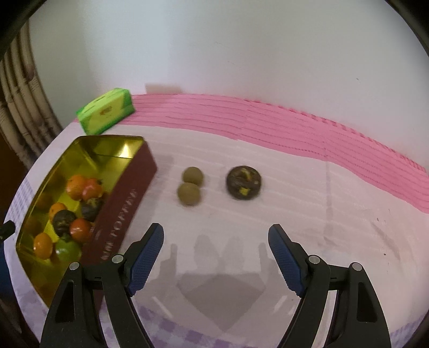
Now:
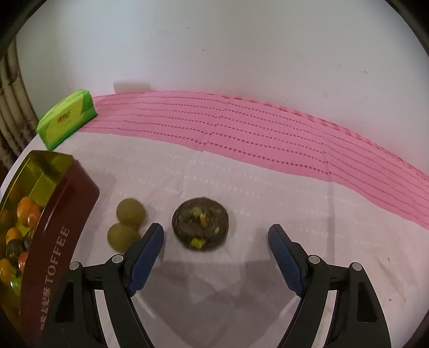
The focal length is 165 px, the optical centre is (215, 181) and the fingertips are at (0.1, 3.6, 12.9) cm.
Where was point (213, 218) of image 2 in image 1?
[254, 176]
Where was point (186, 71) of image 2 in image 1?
[214, 78]
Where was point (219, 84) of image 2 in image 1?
[241, 89]
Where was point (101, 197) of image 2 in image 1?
[160, 172]
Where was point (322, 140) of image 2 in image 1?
[321, 133]
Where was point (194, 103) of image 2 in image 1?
[223, 105]
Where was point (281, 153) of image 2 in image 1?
[291, 142]
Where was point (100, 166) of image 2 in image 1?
[154, 150]
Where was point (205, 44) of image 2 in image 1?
[230, 57]
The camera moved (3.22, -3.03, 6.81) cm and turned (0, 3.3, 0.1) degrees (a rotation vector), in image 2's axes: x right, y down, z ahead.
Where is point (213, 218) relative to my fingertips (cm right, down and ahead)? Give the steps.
Match in image 1: (254, 176)
Lens distortion: small
Corrected for the turn = (254, 176) rotated by (0, -3.3, -0.1) degrees = (244, 176)
Disparity in y = 176 - 218 = -42 px
Pixels from centre = 176 - 181 = -5 px
Depth = (focal length · move down - pixels from centre · move ahead) / disparity = (165 · (-3.03) - (-5) · 6.81) / (-42) = (-499.95 - (-34.05)) / (-42) = -465.9 / (-42) = 11.1 cm
Right of the camera = (x - centre x) · depth / focal length = (213 - 215) · 11.1 / 165 = -0.1 cm
Down from the camera = (y - centre y) · depth / focal length = (218 - 181) · 11.1 / 165 = 2.5 cm
Offset = (right, down, depth) - fingertips = (-0.1, 2.5, 11.1) - (0.1, 3.6, 12.9) = (-0.2, -1.1, -1.8) cm
Would the fingertips close on that exact spot? maybe
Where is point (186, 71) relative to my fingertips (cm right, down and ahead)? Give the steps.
Match in image 1: (214, 78)
Lens distortion: too large to triangulate
Estimated depth ≈ 24.5 cm
Right of the camera ≈ -5.2 cm
Down from the camera ≈ -19.7 cm
Offset = (right, down, depth) - fingertips = (-5.2, -19.7, 24.5) - (0.1, 3.6, 12.9) = (-5.3, -23.3, 11.6) cm
Would the fingertips close on that exact spot? no
